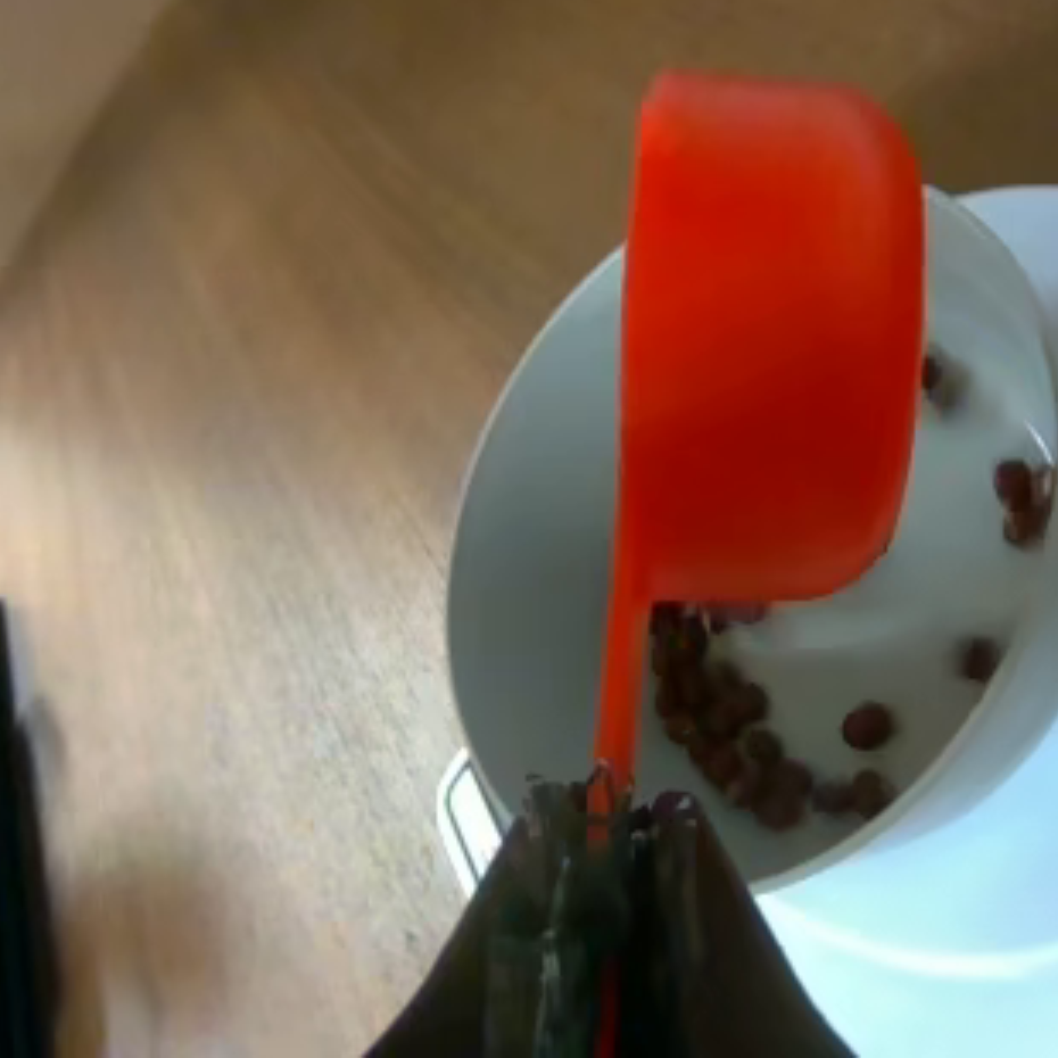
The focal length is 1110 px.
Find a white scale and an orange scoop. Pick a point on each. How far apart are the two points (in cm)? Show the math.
White scale: pixel (1056, 926), depth: about 16.8 cm
Orange scoop: pixel (773, 240), depth: about 10.0 cm
Difference in the image plane: about 10.6 cm
Depth difference = 16.8 - 10.0 = 6.8 cm
Total distance = sqrt(difference in the image plane^2 + depth difference^2) = sqrt(10.6^2 + 6.8^2) = 12.6 cm
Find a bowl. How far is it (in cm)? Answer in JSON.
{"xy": [858, 646], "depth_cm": 20.0}
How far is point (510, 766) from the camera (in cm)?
19.0
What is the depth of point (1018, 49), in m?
0.282
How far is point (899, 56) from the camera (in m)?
0.309
